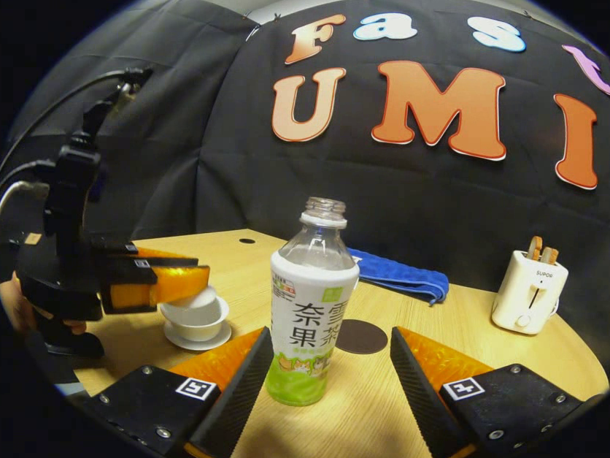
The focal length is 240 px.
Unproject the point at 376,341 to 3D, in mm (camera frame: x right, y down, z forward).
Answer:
(98, 181, 285)

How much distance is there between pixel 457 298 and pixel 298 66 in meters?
0.955

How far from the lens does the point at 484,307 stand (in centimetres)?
36.1

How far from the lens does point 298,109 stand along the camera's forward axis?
26.84 inches

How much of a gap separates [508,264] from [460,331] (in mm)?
264

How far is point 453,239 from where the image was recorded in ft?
1.545

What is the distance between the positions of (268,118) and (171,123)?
0.401 meters

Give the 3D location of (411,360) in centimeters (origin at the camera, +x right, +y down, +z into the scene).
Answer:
(5.2, 7.6, 9.2)

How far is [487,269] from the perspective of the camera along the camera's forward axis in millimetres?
430

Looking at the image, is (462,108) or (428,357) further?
(462,108)

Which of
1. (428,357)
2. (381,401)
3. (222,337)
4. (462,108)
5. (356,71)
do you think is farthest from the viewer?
(356,71)

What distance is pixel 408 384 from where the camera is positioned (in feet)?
0.285

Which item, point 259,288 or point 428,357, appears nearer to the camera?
point 428,357

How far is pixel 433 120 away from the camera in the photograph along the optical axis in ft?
1.468

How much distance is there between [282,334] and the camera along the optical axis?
0.472ft

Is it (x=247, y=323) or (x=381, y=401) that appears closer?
(x=381, y=401)

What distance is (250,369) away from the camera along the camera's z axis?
9.8cm

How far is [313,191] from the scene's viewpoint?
0.676 m

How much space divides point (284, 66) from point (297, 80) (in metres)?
0.135

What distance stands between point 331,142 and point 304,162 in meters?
0.109

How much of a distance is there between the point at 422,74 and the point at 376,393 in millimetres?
760

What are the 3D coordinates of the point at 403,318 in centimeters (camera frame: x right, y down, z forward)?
(16.4, 17.3, 34.8)

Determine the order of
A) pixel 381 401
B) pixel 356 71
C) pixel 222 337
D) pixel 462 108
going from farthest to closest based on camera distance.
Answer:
pixel 356 71
pixel 462 108
pixel 222 337
pixel 381 401
